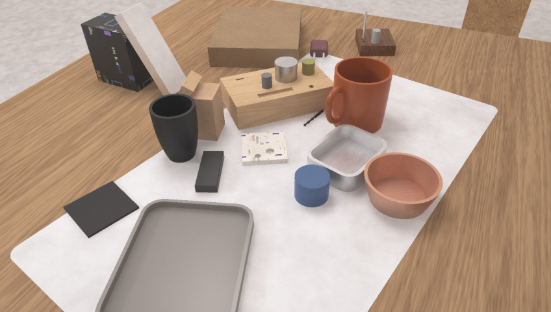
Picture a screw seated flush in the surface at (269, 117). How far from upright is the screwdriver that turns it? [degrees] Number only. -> 90
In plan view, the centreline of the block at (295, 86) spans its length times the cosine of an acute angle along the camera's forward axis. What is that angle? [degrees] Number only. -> 70
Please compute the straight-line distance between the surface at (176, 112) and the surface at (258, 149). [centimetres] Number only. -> 13.5
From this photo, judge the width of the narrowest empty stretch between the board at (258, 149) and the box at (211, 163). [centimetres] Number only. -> 2.7
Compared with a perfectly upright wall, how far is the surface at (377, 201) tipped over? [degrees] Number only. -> 16
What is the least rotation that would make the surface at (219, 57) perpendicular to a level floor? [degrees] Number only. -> 0
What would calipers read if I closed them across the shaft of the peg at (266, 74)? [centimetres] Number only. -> 1.7
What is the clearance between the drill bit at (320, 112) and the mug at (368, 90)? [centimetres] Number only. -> 1.8
